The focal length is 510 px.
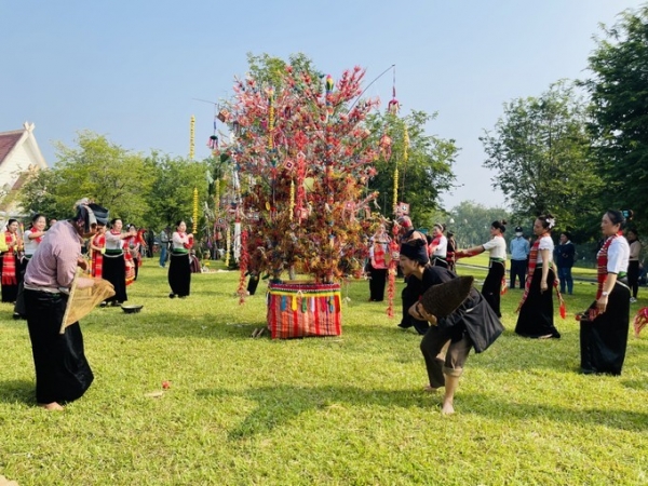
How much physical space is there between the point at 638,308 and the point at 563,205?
637 inches

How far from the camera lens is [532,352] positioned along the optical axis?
6.94m

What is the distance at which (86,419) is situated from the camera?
4.24 metres

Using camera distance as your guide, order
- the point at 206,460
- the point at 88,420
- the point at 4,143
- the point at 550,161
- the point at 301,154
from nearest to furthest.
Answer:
the point at 206,460
the point at 88,420
the point at 301,154
the point at 550,161
the point at 4,143

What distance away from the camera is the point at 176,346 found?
6.90m

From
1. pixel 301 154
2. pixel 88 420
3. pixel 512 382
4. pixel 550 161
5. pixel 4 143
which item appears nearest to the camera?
pixel 88 420

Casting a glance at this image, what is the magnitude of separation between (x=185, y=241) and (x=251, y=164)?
4877 millimetres

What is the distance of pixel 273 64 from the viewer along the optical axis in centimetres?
2608

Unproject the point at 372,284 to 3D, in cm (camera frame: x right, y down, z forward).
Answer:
(119, 103, 1251)

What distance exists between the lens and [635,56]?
14.5 metres

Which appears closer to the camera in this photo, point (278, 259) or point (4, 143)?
point (278, 259)

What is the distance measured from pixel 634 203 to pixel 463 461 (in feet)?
44.0

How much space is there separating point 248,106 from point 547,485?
20.7 feet

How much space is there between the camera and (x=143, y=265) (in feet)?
79.9

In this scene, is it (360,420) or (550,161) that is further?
(550,161)

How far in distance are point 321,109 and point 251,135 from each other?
1.14 m

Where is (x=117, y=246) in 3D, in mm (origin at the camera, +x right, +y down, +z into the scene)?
(-4404, 80, 10766)

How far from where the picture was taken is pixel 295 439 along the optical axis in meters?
3.90

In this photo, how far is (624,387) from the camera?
538cm

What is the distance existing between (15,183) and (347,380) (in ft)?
123

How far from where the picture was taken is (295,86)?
763 cm

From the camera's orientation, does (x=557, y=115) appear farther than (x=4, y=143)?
No

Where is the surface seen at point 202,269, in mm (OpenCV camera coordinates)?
(-4972, 1083, 20688)
